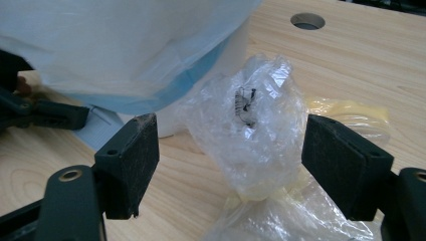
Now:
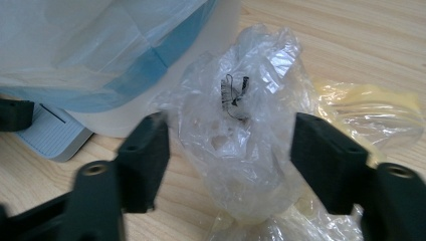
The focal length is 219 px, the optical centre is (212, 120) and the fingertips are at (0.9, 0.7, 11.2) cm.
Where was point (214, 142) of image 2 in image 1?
[226, 139]
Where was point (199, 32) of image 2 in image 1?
[217, 59]
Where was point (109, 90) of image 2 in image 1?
[155, 98]
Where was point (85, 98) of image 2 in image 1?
[137, 103]
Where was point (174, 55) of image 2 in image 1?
[199, 75]
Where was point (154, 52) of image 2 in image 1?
[187, 73]
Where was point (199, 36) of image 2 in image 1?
[217, 62]
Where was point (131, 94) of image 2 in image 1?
[168, 101]
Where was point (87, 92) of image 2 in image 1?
[141, 99]
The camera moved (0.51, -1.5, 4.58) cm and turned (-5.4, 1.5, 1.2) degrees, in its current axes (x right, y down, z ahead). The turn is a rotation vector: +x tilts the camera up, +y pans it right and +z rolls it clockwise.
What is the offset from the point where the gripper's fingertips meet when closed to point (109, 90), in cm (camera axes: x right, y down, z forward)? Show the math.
Same point in image 1: (155, 98)
Lens distortion: small
Without the rotation = (155, 98) rotated by (5.4, -1.5, -1.2) degrees = (147, 78)
Parallax in x = 147 − 109 = 38 px
Pixels from centre = 147 − 212 = -65 px
Depth = (focal length × move right − pixels from centre × move ahead) ÷ parallax = (219 × 0.51 − (-65) × 4.58) ÷ 38 = (111.69 − (-297.7)) ÷ 38 = 409.39 ÷ 38 = 10.8 cm
Right of the camera = (x − centre x) × depth ÷ focal length = (109 − 212) × 10.8 ÷ 219 = -5.1 cm
Down from the camera = (y − centre y) × depth ÷ focal length = (90 − 120) × 10.8 ÷ 219 = -1.5 cm
From the fingertips = (right, down, depth) − fingertips = (-5.1, -1.5, 10.8) − (0.9, 0.7, 11.2) = (-6.0, -2.2, -0.4) cm
Between the fingers? no
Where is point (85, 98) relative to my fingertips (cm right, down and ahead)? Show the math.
Same point in image 1: (137, 103)
Lens distortion: small
Without the rotation = (137, 103) rotated by (5.4, -1.5, -1.2) degrees = (129, 83)
Parallax in x = 129 − 85 = 44 px
Pixels from centre = 129 − 212 = -83 px
Depth = (focal length × move right − pixels from centre × move ahead) ÷ parallax = (219 × 0.51 − (-83) × 4.58) ÷ 44 = (111.69 − (-380.14)) ÷ 44 = 491.83 ÷ 44 = 11.2 cm
Right of the camera = (x − centre x) × depth ÷ focal length = (85 − 212) × 11.2 ÷ 219 = -6.5 cm
Down from the camera = (y − centre y) × depth ÷ focal length = (98 − 120) × 11.2 ÷ 219 = -1.1 cm
From the fingertips = (right, down, depth) − fingertips = (-6.5, -1.1, 11.2) − (0.9, 0.7, 11.2) = (-7.4, -1.8, 0.0) cm
Between the fingers? no
